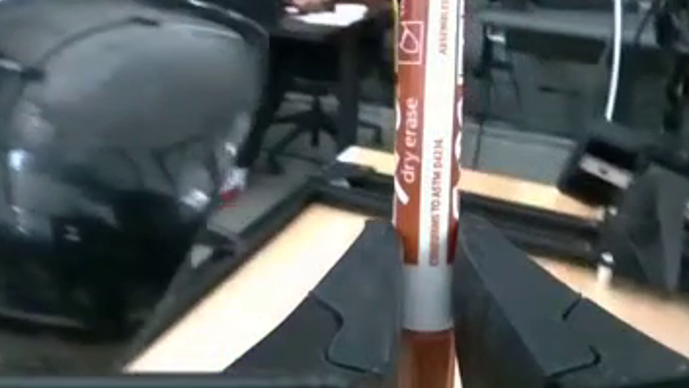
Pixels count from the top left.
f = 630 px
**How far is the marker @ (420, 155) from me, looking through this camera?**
9.6 centimetres

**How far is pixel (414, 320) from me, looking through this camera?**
10.1 centimetres

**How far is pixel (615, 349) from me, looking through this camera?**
6.3 centimetres

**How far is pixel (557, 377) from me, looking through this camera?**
6.1 centimetres

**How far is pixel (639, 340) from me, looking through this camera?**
6.6 centimetres

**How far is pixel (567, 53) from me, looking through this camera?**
103.0 centimetres

